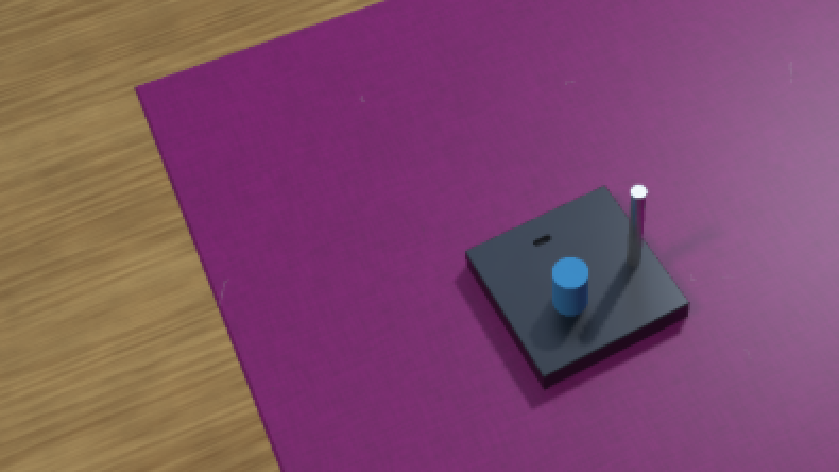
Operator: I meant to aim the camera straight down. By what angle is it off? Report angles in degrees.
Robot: 34 deg.
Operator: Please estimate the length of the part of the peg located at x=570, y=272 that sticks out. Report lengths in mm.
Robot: 27 mm.
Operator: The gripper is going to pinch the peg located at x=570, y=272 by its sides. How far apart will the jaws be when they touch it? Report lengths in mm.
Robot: 18 mm.
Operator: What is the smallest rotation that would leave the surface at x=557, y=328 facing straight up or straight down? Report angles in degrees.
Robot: 0 deg.
